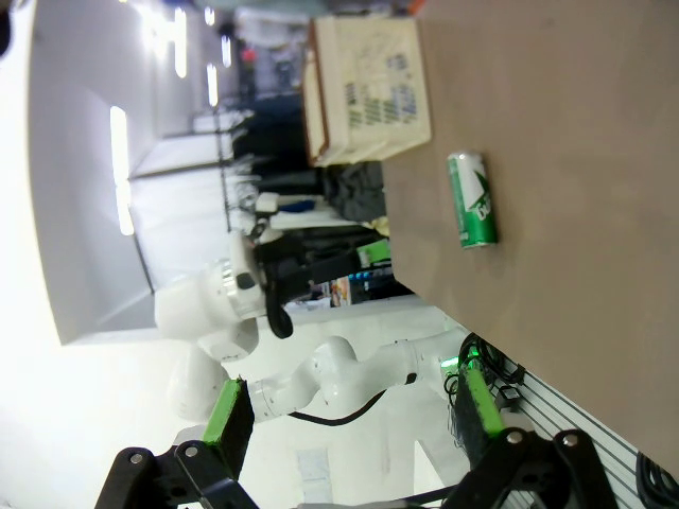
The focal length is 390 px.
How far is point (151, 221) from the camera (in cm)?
210.4
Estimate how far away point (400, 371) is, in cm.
88.3
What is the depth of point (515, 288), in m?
0.472
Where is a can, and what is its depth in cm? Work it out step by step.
Pixel: (465, 167)
Opposite edges: (454, 201), (489, 195)
Size in the image = √((489 − 454)² + (201 − 195)²) = 36 px
Physical size ≈ 4.8 cm
Distance from the camera = focal length × physical size / size in the image = 390 × 4.8 / 36 = 52.0 cm
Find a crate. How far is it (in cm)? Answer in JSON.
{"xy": [366, 106], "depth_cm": 64.8}
